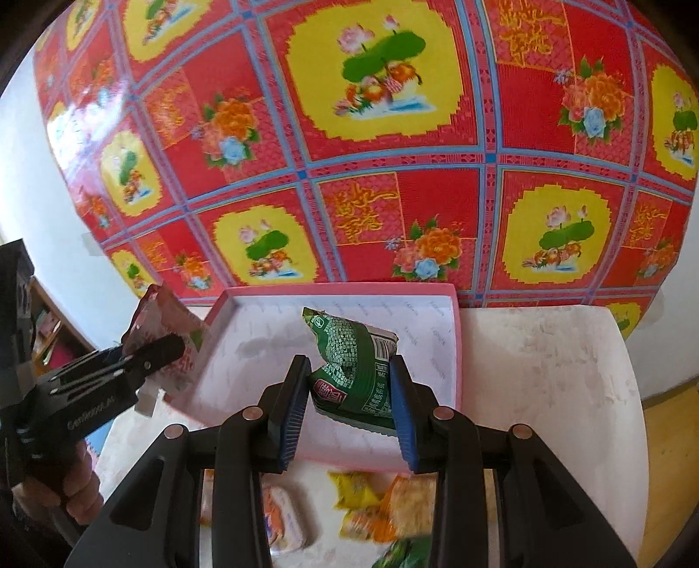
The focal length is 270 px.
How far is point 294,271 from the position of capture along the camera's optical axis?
0.285 m

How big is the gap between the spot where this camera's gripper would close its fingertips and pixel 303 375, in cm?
3.3

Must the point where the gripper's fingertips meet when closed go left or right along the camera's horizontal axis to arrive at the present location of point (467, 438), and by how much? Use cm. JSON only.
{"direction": "right", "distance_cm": 3.1}

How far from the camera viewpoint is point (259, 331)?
0.301 metres

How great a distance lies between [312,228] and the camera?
0.240m

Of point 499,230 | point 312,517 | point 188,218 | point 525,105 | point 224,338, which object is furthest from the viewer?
point 224,338

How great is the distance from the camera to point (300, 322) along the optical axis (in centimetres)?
29.5

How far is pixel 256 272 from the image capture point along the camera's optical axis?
0.977 ft

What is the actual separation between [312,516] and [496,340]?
22.2 centimetres

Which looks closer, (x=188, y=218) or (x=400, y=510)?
(x=400, y=510)

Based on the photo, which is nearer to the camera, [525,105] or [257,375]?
[525,105]

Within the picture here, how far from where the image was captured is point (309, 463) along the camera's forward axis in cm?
18.4

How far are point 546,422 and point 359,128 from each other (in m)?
0.268

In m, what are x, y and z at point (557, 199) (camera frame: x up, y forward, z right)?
(0.076, 0.160, 0.167)

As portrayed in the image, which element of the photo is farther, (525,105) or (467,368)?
(467,368)

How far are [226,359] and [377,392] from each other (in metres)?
0.236

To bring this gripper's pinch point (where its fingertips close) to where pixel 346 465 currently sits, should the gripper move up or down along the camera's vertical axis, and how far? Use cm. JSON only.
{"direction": "down", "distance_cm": 7.9}

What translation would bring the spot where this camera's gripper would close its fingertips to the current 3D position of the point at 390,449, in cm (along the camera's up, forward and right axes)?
(-8.4, 5.1, 3.0)

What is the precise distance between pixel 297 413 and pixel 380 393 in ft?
0.119

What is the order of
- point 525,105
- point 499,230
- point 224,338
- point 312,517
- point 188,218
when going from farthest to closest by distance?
point 224,338 → point 188,218 → point 499,230 → point 312,517 → point 525,105

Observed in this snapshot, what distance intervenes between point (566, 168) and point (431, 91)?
0.390 ft

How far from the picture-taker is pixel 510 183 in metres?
0.167

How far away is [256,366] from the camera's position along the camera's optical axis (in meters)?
0.265

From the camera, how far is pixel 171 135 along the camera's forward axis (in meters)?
0.180

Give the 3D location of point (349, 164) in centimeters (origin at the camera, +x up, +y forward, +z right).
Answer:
(9.9, 18.9, 0.0)

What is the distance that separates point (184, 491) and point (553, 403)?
245 millimetres

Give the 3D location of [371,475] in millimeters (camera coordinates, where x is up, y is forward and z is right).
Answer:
(-137, 169, 16)
